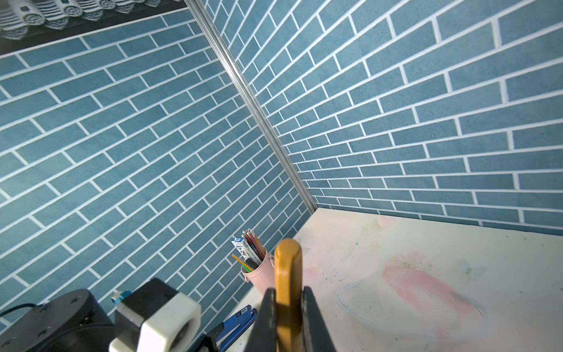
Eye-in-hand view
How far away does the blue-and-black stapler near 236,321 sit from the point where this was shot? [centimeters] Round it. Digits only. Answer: 56
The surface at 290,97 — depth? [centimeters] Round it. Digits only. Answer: 63
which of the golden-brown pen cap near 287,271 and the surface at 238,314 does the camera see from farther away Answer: surface at 238,314
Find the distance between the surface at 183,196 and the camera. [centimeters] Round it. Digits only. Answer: 63
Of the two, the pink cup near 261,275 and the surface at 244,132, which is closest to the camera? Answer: pink cup near 261,275
